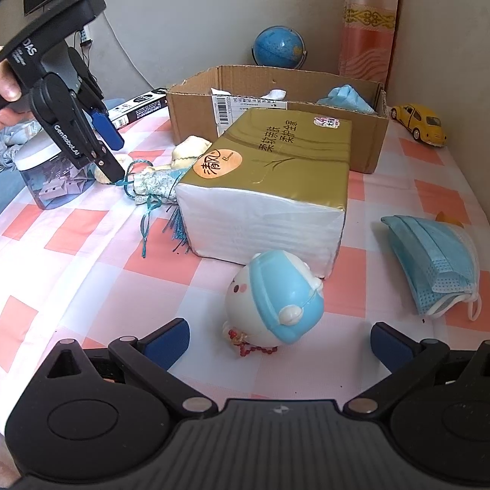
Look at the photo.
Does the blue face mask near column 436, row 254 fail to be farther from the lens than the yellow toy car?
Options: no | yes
yes
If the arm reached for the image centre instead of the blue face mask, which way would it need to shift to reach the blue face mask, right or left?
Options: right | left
right
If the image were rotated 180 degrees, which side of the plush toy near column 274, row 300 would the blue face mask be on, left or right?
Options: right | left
left
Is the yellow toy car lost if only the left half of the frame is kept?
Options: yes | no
yes
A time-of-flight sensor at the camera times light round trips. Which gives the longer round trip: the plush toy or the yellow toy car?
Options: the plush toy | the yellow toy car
the yellow toy car
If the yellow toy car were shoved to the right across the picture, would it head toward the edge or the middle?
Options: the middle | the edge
the edge
